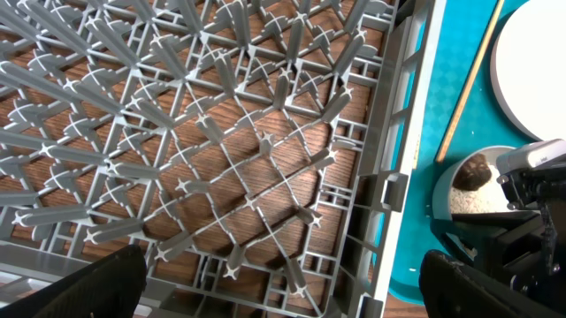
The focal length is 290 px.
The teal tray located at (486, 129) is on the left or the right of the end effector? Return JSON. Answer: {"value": "right"}
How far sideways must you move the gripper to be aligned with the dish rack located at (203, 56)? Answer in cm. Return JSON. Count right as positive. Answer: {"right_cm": -8.4}
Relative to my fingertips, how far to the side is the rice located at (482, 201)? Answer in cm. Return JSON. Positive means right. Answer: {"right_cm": 21.9}
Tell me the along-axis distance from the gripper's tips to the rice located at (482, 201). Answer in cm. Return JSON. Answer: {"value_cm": 19.1}
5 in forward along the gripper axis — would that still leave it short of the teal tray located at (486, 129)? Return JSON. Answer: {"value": true}
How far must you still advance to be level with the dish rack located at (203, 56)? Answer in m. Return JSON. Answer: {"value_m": 0.248}
